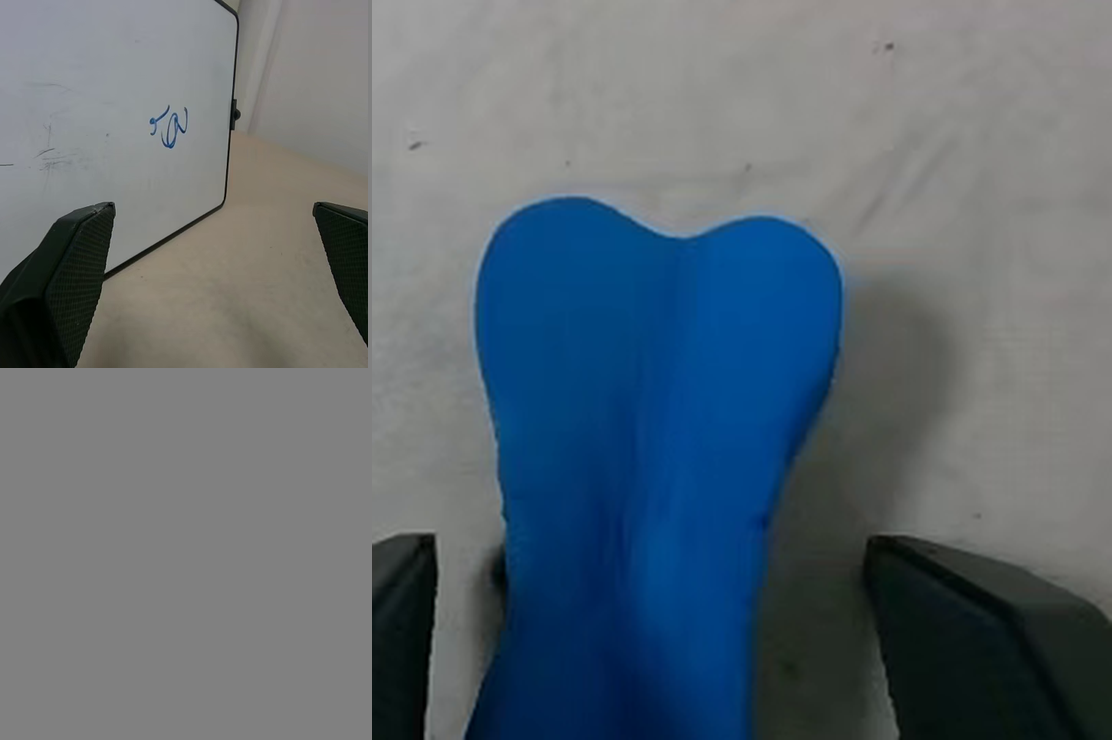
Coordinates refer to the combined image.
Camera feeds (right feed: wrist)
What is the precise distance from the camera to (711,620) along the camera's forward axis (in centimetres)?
9.0

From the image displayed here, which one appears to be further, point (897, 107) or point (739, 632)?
point (897, 107)

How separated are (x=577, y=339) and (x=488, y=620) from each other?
3.2cm

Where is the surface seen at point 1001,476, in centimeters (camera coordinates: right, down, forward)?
(2.5, 1.1, 11.1)

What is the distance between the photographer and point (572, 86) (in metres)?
0.132

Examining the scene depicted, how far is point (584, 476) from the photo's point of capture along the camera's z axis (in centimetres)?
9.5

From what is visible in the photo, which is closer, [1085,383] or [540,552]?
[540,552]

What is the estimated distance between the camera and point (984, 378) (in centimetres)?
11.5

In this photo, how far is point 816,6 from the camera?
13.3 centimetres

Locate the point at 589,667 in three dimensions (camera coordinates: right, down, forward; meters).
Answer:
(-0.013, 0.025, 0.088)

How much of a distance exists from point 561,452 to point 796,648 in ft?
0.098

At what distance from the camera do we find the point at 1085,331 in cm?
11.6

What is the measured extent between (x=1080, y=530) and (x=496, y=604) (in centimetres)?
5.7

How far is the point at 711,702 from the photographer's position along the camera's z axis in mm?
87

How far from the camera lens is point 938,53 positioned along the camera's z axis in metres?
0.129

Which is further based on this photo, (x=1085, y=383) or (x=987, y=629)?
(x=1085, y=383)
